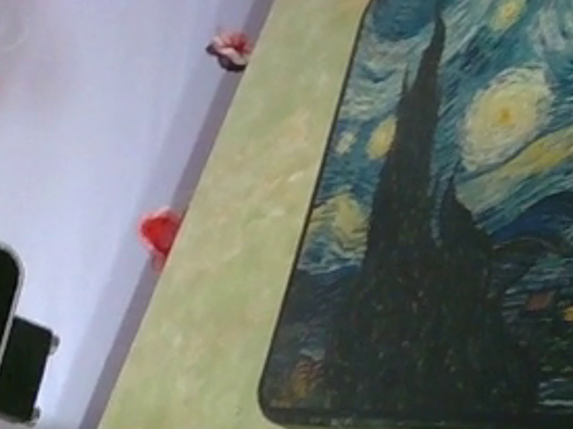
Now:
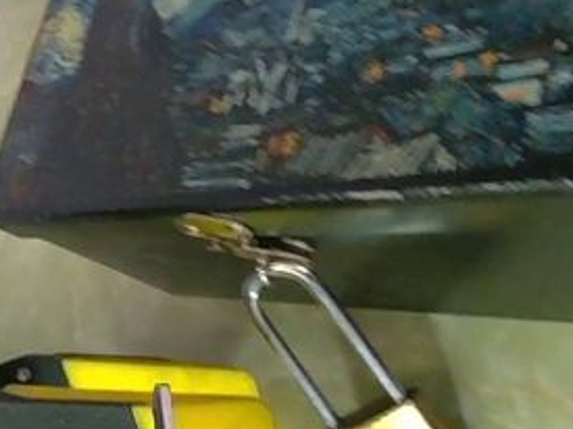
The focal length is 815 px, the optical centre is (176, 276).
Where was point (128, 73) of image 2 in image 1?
[435, 269]
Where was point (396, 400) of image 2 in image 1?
out of view
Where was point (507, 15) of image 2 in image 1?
out of view
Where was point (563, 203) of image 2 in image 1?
out of view
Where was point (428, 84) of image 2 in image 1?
out of view
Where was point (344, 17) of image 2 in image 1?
out of view
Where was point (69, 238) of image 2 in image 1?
out of view
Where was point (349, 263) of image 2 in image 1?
out of view
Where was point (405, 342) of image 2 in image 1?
out of view
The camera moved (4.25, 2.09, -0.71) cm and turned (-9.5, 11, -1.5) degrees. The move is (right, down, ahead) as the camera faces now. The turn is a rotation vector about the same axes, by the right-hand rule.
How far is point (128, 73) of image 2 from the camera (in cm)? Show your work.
Same point in image 1: (435, 269)
Lens distortion: small
Corrected for the turn = (435, 269) rotated by (9.5, -11, 1.5) degrees = (275, 140)
Shift in x = 275 - 128 = 147 px
Pixels from centre = 275 - 176 = 99 px
Depth = (focal length * move right - pixels from centre * move ahead) / shift = (815 * 4.25 - 99 * (-0.71)) / 147 = (3463.75 - (-70.29)) / 147 = 3534.04 / 147 = 24.0 cm
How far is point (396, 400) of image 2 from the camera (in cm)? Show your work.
Same point in image 1: out of view, so can't triangulate
Depth ~ 20.5 cm
